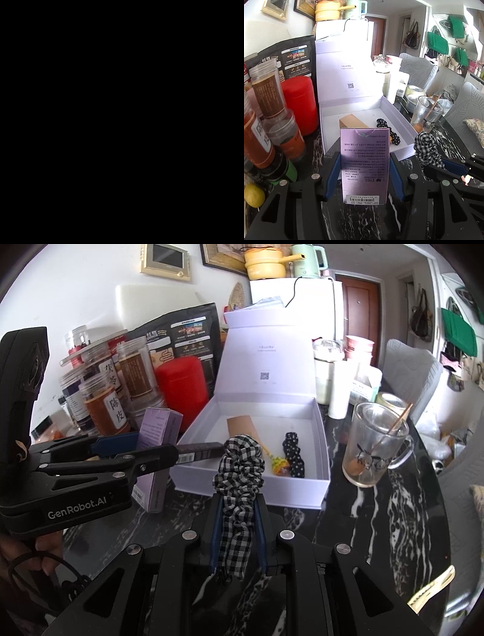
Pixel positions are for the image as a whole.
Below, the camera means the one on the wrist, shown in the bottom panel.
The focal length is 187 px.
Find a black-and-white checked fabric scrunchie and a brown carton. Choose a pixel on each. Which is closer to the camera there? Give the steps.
Black-and-white checked fabric scrunchie: at (239, 473), depth ≈ 11.9 cm
Brown carton: at (242, 426), depth ≈ 32.2 cm
Comparison: 11.9 < 32.2
Closer: black-and-white checked fabric scrunchie
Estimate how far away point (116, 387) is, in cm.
28.6
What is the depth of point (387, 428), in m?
0.212
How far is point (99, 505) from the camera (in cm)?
6.8
